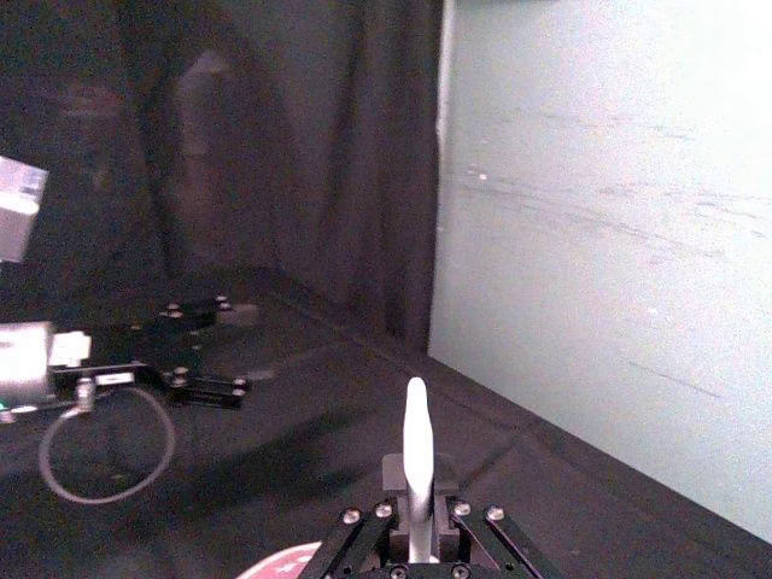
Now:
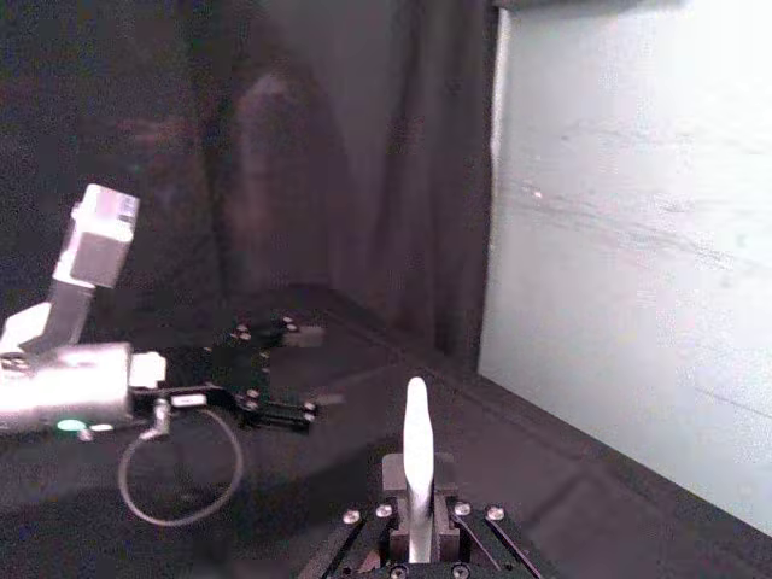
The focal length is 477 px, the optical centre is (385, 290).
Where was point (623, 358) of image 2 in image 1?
[562, 335]
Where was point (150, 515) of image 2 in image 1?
[76, 494]
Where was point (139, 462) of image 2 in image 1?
[63, 442]
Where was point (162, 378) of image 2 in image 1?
[85, 356]
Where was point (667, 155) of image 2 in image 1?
[600, 138]
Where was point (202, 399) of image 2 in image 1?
[128, 377]
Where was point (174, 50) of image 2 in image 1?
[105, 20]
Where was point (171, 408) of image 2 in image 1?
[96, 386]
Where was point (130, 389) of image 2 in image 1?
[50, 368]
